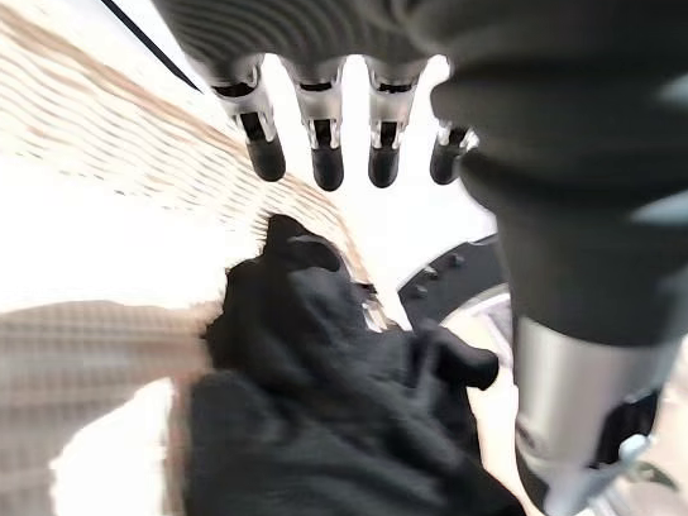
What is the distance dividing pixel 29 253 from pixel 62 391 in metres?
0.059

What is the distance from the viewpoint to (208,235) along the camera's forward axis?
0.252 m

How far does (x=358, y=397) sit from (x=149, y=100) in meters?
0.182

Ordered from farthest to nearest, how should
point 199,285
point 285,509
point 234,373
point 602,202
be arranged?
point 199,285
point 234,373
point 285,509
point 602,202

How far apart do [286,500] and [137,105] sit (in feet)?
0.649

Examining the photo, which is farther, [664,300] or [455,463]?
[455,463]

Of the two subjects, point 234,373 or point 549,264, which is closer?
point 549,264

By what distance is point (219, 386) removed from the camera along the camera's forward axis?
16.9cm

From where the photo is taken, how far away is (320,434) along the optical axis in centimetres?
14.6

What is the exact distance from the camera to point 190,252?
0.232 meters

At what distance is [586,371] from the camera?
0.071 metres

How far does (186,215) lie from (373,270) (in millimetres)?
136

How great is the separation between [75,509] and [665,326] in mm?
174

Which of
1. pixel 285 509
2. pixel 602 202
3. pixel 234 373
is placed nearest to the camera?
pixel 602 202

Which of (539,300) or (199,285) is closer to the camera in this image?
(539,300)

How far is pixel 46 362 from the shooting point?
14.4 cm

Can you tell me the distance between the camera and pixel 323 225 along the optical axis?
1.025ft

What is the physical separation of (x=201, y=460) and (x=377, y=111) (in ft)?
0.488

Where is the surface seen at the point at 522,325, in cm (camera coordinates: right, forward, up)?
(3.4, 7.5, -1.3)

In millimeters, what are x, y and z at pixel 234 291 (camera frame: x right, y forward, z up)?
(-53, 188, -16)

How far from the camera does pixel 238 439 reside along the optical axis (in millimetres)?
150

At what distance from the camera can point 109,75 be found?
19.3cm

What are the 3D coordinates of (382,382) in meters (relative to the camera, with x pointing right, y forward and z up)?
(0.016, 0.158, -0.051)
